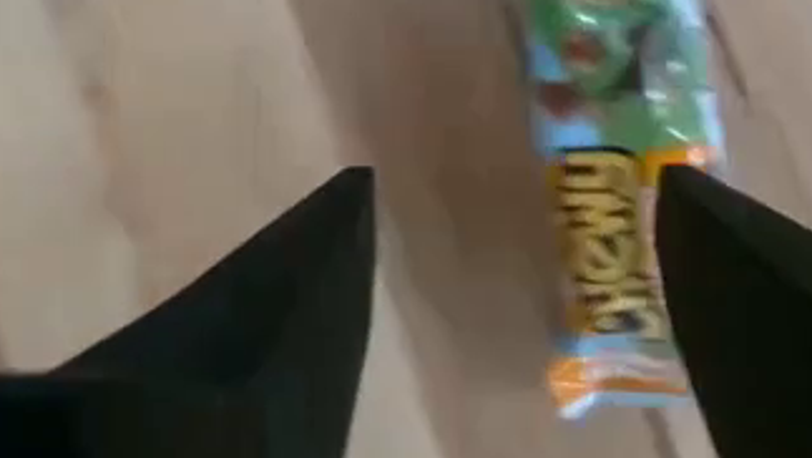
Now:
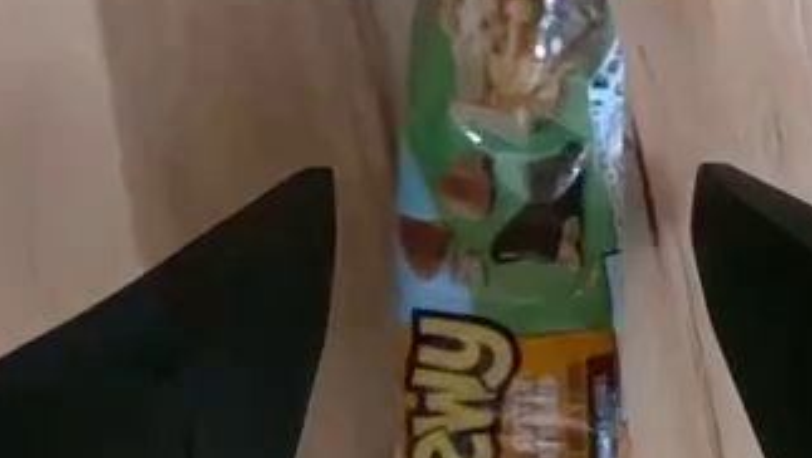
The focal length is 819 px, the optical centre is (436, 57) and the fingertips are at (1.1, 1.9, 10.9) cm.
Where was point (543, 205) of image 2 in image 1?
[643, 57]
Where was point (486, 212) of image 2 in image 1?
[601, 66]
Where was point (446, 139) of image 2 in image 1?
[562, 16]
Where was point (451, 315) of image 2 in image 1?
[587, 148]
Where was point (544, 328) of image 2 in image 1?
[658, 146]
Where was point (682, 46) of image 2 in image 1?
out of view
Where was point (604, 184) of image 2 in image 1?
[687, 40]
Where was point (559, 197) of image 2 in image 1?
[654, 51]
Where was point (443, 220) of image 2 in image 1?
[570, 78]
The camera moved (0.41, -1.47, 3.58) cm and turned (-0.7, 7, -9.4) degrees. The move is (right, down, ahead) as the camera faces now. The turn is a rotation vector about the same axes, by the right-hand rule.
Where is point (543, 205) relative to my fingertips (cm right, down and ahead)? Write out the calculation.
Same point in image 1: (643, 57)
Lens distortion: small
With the camera's turn undone = (643, 57) rotated by (0.7, -7, 9.4) degrees = (538, 72)
Disparity in y = 72 - 205 = -133 px
Pixels from centre = 72 - 57 = 15 px
Depth = (focal length * move down - pixels from centre * move ahead) / disparity = (819 * (-1.47) - 15 * 3.58) / (-133) = (-1203.93 - 53.7) / (-133) = -1257.63 / (-133) = 9.5 cm
Right of the camera = (x - centre x) * depth / focal length = (543 - 436) * 9.5 / 819 = 1.2 cm
Down from the camera = (y - centre y) * depth / focal length = (205 - 57) * 9.5 / 819 = 1.7 cm
From the fingertips = (right, down, depth) - fingertips = (1.2, 1.7, 9.5) - (1.1, 1.9, 10.9) = (0.1, -0.2, -1.4) cm
Would the fingertips close on that exact spot? yes
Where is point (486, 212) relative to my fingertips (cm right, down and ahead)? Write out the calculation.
Same point in image 1: (601, 66)
Lens distortion: small
With the camera's turn undone = (601, 66) rotated by (0.7, -7, 9.4) degrees = (497, 74)
Disparity in y = 74 - 212 = -138 px
Pixels from centre = 74 - 57 = 17 px
Depth = (focal length * move down - pixels from centre * move ahead) / disparity = (819 * (-1.47) - 17 * 3.58) / (-138) = (-1203.93 - 60.86) / (-138) = -1264.79 / (-138) = 9.2 cm
Right of the camera = (x - centre x) * depth / focal length = (486 - 436) * 9.2 / 819 = 0.6 cm
Down from the camera = (y - centre y) * depth / focal length = (212 - 57) * 9.2 / 819 = 1.7 cm
From the fingertips = (right, down, depth) - fingertips = (0.6, 1.7, 9.2) - (1.1, 1.9, 10.9) = (-0.5, -0.2, -1.7) cm
Would the fingertips close on that exact spot? yes
